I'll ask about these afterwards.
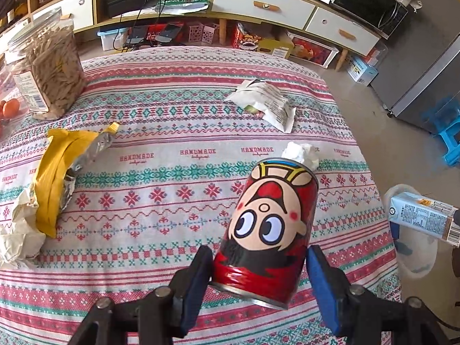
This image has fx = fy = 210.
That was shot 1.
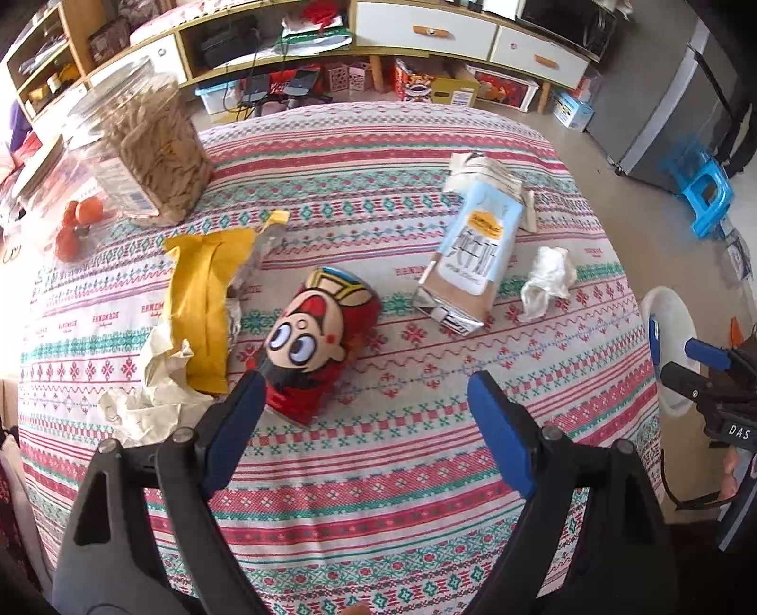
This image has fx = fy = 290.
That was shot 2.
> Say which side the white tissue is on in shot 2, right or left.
right
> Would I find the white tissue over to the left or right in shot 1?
right
